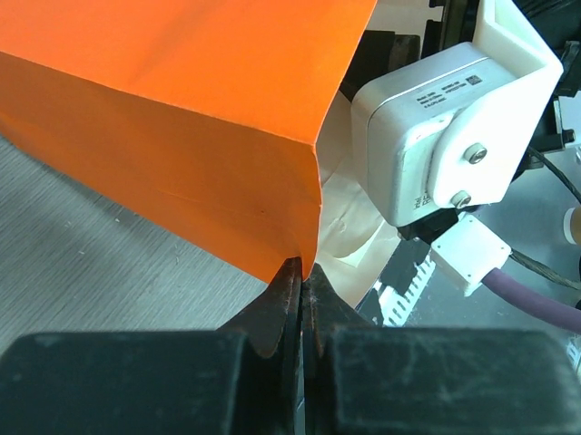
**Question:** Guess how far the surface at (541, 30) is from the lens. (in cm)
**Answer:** It's roughly 14 cm from the lens.

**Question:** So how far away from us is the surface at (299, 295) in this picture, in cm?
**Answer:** Roughly 11 cm.

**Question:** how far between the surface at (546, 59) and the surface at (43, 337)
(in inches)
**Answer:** Best guess: 5 in.

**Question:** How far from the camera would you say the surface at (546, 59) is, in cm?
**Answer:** Depth: 9 cm.

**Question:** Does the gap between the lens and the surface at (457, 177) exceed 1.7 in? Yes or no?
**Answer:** yes

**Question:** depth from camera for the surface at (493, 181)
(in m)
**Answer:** 0.11 m.

